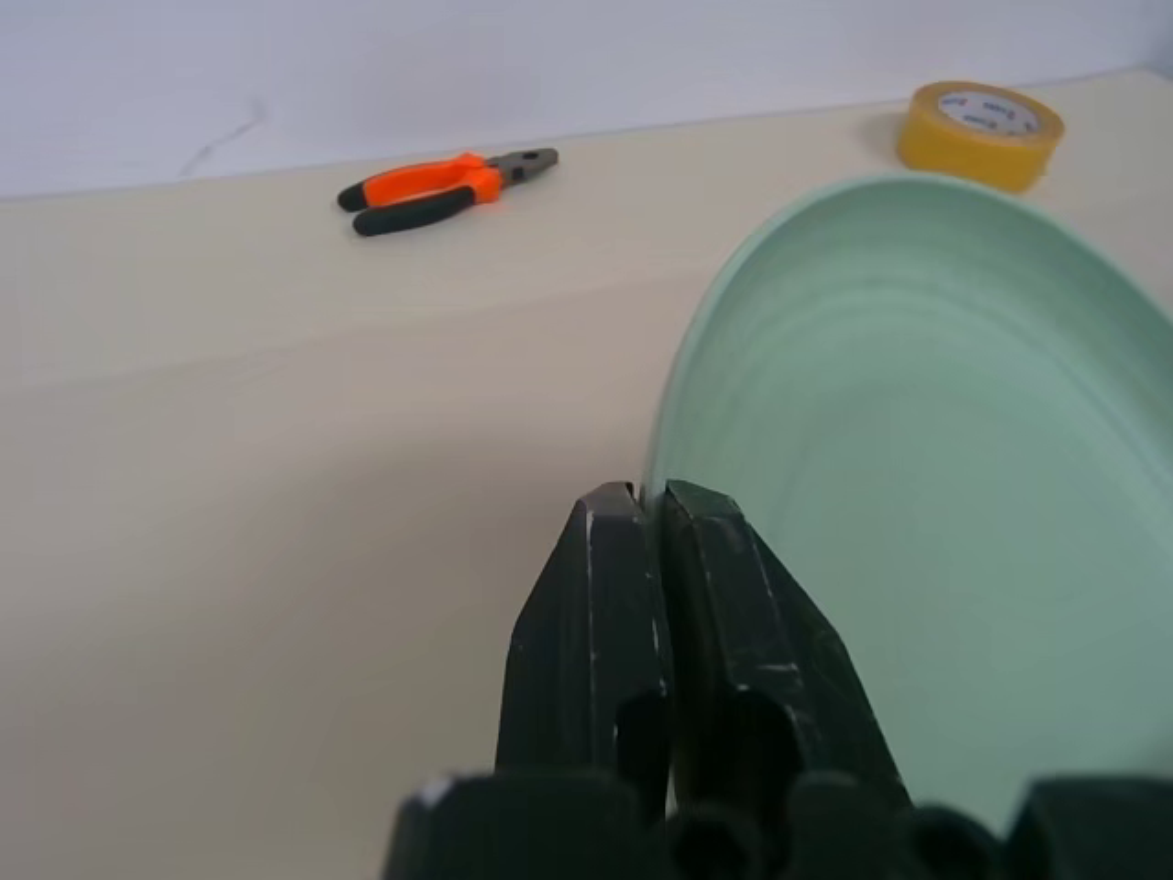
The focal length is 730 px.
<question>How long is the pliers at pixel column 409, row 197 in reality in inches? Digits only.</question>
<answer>5</answer>
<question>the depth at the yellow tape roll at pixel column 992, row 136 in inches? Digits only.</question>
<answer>19</answer>
